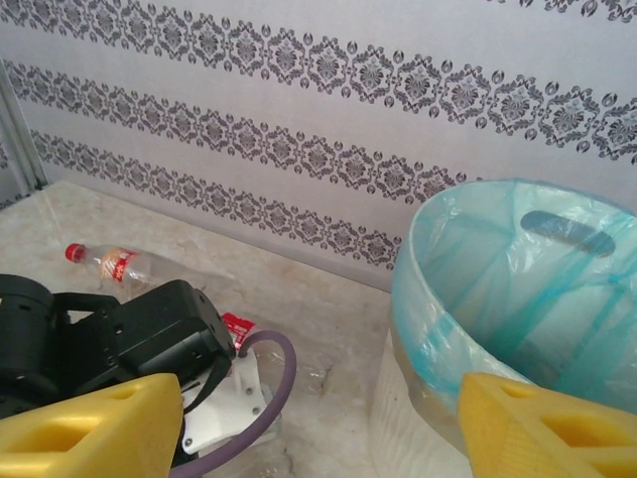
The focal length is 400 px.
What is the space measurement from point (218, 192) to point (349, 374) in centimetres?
38.9

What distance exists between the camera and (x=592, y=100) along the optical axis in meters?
0.44

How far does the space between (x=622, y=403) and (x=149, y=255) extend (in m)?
0.68

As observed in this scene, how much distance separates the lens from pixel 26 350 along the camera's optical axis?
0.20 meters

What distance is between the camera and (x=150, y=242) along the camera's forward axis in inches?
28.38

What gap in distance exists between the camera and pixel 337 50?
50.8cm

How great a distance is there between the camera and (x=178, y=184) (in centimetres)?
73.7

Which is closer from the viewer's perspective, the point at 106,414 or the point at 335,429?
the point at 106,414

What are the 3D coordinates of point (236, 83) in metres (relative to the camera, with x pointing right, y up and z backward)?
(-0.120, 0.228, -0.582)

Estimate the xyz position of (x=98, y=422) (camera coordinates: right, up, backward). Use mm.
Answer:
(-39, -32, -68)

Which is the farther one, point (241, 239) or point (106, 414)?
point (241, 239)

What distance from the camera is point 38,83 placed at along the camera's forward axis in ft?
2.35

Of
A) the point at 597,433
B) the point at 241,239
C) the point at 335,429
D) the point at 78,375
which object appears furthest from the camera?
the point at 241,239

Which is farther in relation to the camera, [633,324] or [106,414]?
[633,324]

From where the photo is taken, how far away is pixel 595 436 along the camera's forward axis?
7.0 centimetres

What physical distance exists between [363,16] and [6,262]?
26.40 inches

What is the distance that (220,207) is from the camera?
733 mm

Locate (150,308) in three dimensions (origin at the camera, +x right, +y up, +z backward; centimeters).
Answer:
(-10.5, -4.3, -24.6)

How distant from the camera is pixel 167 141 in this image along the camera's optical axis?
690mm

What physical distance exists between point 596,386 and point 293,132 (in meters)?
0.48

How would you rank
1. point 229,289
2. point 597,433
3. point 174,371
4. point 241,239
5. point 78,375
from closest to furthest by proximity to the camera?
point 597,433
point 78,375
point 174,371
point 229,289
point 241,239

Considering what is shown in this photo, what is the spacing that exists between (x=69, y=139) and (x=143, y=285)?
386mm

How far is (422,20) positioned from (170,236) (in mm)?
545
